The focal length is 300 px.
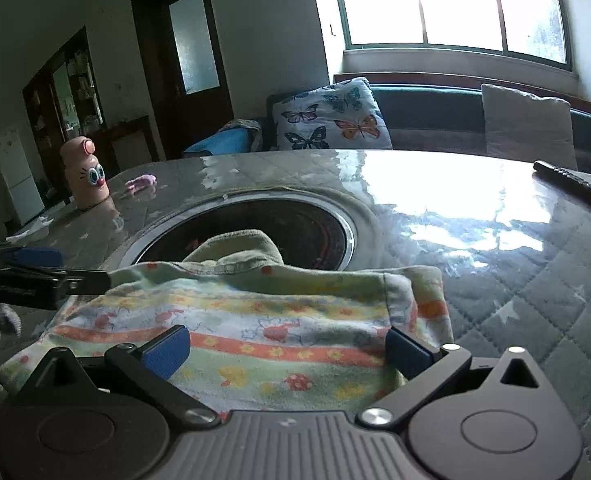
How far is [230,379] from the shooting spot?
0.466ft

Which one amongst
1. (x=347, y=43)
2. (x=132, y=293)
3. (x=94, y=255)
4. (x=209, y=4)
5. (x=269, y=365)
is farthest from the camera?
(x=347, y=43)

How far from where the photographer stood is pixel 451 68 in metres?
1.871

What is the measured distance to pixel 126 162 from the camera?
2753 mm

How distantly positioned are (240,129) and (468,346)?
176.0cm

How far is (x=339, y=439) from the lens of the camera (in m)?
0.045

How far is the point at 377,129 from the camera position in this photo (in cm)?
152.3

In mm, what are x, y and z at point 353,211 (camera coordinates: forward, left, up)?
(335, -65, 32)

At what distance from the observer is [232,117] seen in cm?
218.2

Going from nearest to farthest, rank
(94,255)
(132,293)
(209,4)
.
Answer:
(132,293) < (94,255) < (209,4)

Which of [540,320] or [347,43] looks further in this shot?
[347,43]

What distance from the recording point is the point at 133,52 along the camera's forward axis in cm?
210.2

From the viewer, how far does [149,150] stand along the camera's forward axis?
2609mm

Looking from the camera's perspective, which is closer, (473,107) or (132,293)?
(132,293)

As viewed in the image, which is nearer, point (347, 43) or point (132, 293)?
point (132, 293)

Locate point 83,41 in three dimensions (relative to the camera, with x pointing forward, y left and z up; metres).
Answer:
(2.165, 2.326, 2.268)

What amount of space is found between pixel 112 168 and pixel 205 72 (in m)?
1.477

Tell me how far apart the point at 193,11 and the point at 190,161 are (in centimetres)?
240.7

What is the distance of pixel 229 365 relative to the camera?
150 millimetres

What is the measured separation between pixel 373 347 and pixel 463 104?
179.5 cm

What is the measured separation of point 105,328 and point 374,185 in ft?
1.147

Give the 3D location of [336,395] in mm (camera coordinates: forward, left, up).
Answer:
(134, -20, -76)

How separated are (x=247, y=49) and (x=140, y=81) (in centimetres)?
116.5
